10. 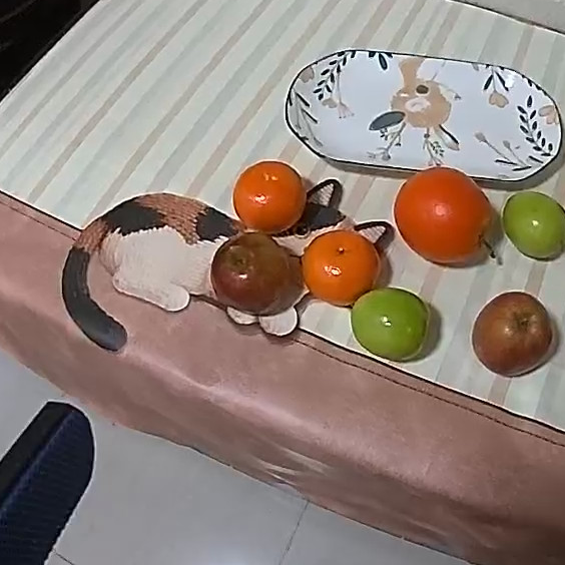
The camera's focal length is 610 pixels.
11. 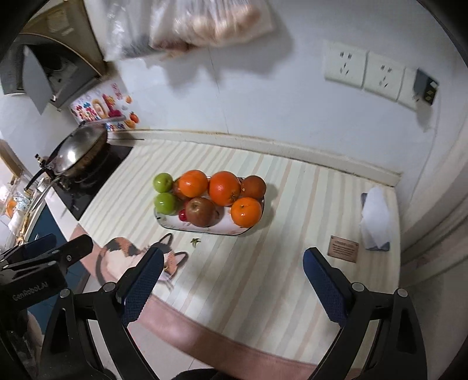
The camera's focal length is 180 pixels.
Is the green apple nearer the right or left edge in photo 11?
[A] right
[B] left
B
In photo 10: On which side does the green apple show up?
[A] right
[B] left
A
